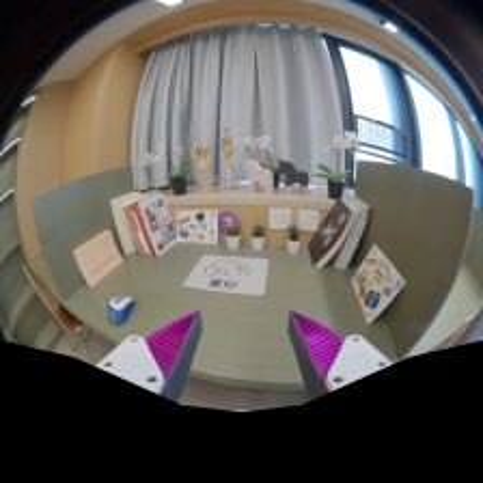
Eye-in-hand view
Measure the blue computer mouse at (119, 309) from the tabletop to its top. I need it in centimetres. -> 4.0
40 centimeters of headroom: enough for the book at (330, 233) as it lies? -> Yes.
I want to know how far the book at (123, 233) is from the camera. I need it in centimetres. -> 73.1
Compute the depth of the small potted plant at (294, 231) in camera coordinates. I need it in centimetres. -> 72.8
